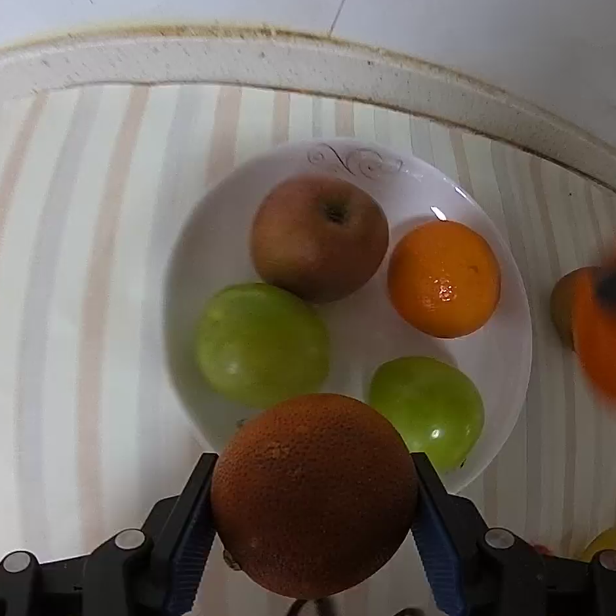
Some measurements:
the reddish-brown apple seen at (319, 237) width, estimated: 6.0 centimetres.
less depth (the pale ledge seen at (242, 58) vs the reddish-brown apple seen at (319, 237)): The reddish-brown apple.
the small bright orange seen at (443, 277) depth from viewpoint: 18.5 centimetres.
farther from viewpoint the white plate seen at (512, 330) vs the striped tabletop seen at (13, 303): The white plate.
